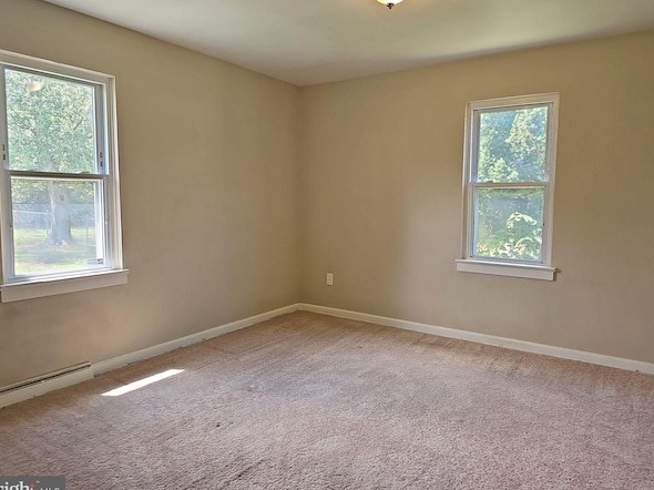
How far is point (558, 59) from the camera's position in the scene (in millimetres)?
3430

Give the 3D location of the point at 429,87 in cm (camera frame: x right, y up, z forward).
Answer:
(95, 147, 404)

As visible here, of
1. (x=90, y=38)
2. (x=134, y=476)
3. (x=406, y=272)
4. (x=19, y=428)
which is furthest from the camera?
(x=406, y=272)

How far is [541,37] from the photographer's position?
3.26m

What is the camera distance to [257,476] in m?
2.04

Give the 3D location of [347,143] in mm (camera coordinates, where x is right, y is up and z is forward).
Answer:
(217, 1072, 4610)

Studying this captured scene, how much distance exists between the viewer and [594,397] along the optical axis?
285 cm

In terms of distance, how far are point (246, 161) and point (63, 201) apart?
1.71m

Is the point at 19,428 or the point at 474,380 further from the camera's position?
the point at 474,380

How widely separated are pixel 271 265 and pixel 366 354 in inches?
60.7

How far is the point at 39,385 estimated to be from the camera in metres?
2.86

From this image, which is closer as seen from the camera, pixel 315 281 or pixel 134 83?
pixel 134 83

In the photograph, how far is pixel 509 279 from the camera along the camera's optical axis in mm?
3780

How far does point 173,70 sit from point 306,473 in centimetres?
312

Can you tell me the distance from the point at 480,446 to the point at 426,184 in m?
2.47

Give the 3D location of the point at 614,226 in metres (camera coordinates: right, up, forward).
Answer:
(2.19, 0.14, 3.30)

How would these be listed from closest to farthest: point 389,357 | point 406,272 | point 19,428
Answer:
point 19,428 < point 389,357 < point 406,272

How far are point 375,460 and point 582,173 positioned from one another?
2.69 m

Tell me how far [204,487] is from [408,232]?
9.63ft

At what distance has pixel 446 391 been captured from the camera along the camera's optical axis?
116 inches

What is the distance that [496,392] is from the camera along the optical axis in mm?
2922

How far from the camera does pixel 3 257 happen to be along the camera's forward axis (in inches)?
106

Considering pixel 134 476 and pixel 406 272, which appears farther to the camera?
pixel 406 272
